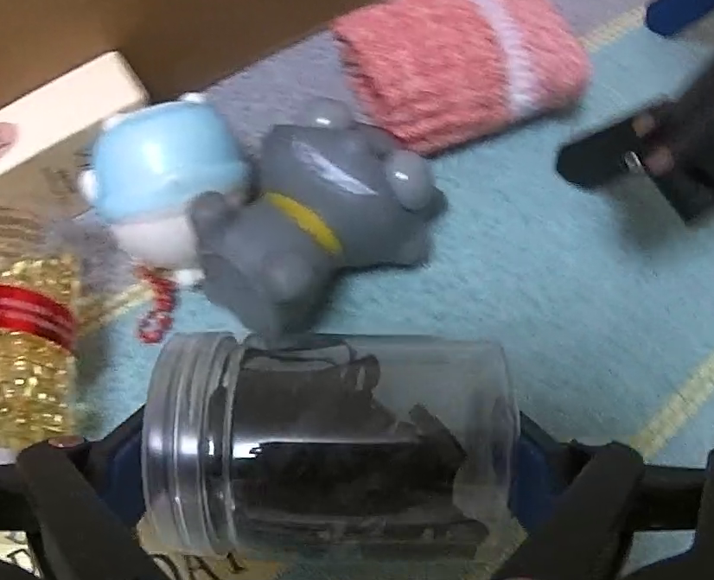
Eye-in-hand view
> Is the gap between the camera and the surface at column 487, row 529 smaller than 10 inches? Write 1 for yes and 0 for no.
1
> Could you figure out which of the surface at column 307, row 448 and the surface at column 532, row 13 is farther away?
the surface at column 532, row 13
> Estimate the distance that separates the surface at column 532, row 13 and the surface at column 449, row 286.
3.9 inches
